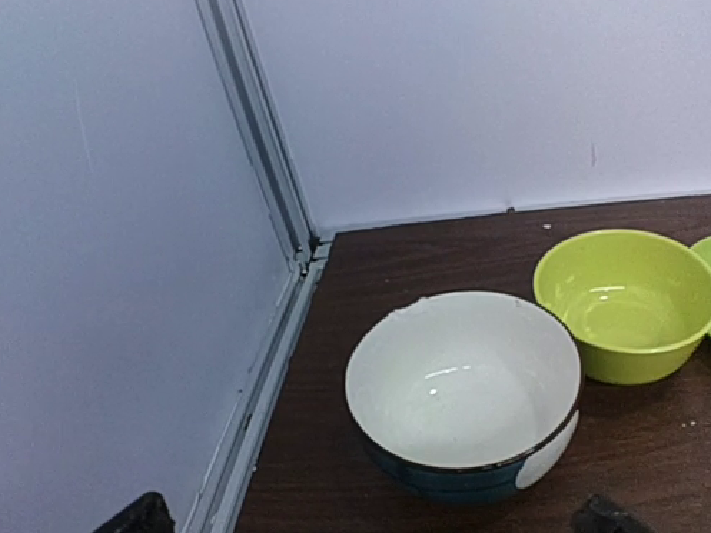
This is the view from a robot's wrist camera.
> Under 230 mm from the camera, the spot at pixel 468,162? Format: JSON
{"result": false}
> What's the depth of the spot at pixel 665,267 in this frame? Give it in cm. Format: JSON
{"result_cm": 26.6}
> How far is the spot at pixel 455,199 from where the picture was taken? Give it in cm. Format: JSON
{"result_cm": 48.0}
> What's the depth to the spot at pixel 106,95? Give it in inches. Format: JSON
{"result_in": 10.4}
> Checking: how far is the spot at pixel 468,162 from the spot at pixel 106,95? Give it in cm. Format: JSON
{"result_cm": 33.0}
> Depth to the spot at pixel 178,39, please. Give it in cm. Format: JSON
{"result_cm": 34.7}
